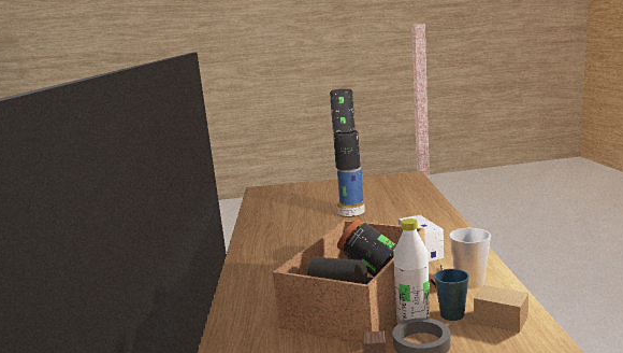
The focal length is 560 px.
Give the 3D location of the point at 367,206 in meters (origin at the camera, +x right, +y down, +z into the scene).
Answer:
(0.182, 0.095, 1.784)

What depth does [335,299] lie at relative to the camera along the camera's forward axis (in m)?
1.009

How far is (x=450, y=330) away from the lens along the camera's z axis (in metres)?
1.020

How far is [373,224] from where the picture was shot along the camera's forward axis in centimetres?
126.9

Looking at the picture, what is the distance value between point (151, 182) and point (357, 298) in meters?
0.558

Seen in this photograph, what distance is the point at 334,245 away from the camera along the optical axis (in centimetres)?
126.8

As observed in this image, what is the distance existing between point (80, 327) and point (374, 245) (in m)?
0.549

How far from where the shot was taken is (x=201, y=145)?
1918 millimetres

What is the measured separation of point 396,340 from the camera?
37.96 inches

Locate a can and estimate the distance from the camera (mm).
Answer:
(350, 210), 1684 mm

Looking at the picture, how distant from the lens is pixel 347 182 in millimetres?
1669

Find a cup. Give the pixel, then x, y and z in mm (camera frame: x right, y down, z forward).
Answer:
(338, 269), at (53, 176, 1054)

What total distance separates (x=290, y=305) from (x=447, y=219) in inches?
27.55

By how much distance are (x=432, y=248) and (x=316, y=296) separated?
1.337ft

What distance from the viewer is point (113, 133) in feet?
3.462

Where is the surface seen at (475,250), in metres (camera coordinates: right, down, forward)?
(0.341, 0.153, 1.139)
